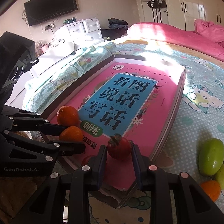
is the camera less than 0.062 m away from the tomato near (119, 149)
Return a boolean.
False
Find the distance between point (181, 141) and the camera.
It's roughly 0.126 m from the lens.
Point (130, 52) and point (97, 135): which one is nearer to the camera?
Point (97, 135), it seems.
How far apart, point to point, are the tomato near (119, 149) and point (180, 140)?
Best guess: 0.093 m.
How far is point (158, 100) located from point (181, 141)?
Roughly 0.085 m in a straight line.
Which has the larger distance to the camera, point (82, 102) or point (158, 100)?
Point (82, 102) is further.
